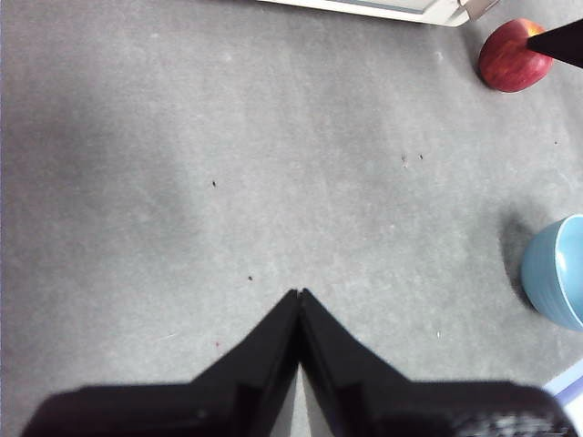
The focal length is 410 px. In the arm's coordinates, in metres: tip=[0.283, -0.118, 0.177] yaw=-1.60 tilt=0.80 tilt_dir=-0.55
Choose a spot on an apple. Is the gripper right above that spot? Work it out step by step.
Apple: pixel (511, 57)
Spot straight below the gripper: (180, 337)
Error right in the image ≈ 0.316 m
Error up in the image ≈ 0.292 m
Image right, in the arm's axes = (cos(yaw), sin(yaw)) = (cos(-1.60), sin(-1.60)) = (-0.029, -1.000)
Image up, in the arm's axes = (-sin(yaw), cos(yaw)) = (1.000, -0.029)
Move = error right × image right + error up × image up = 0.316 × (-0.029, -1.000) + 0.292 × (1.000, -0.029) = (0.283, -0.324) m
Goal = tip + move = (0.283, -0.118) + (0.283, -0.324) = (0.566, -0.442) m
Distance to move = √(0.283² + (-0.324)²) = 0.430 m
Lined up (within 0.02 m)? 0.430 ≥ 0.02, so no
